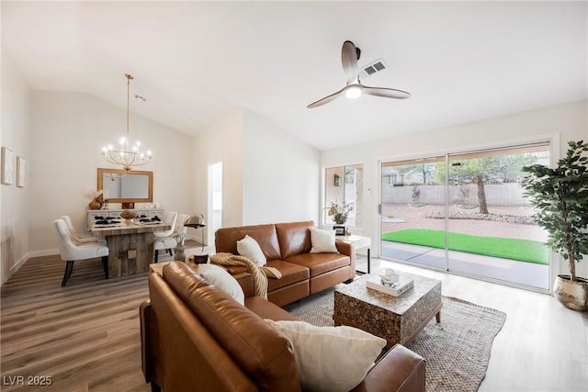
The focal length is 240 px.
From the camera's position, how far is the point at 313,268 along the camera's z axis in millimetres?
2871

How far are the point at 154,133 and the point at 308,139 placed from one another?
4180mm

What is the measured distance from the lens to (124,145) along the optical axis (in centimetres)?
580

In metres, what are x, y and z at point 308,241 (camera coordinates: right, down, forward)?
(0.22, 0.70, 3.57)

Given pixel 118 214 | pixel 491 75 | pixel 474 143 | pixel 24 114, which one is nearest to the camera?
pixel 491 75

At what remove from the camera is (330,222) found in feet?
19.6

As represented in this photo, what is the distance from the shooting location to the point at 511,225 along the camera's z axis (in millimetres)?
3754

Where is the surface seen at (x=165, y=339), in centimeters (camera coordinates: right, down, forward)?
(-69, 77, 127)

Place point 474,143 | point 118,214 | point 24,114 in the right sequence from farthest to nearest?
point 118,214
point 24,114
point 474,143

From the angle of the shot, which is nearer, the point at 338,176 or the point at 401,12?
the point at 401,12

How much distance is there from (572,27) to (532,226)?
8.70ft

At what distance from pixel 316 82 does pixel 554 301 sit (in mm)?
4190

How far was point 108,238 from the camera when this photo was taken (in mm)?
3730

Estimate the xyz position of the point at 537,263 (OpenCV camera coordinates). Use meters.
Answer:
(4.46, 1.23, 4.30)

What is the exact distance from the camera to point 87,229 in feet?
17.6

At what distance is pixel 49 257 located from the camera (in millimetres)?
4812

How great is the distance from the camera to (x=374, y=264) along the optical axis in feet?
14.5

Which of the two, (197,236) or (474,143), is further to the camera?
(197,236)

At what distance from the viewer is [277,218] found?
16.7 feet

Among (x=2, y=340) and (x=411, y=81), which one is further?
(x=411, y=81)

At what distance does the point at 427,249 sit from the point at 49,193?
8.61 m

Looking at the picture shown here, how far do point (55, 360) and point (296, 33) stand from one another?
3.76m

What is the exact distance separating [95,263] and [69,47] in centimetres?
367
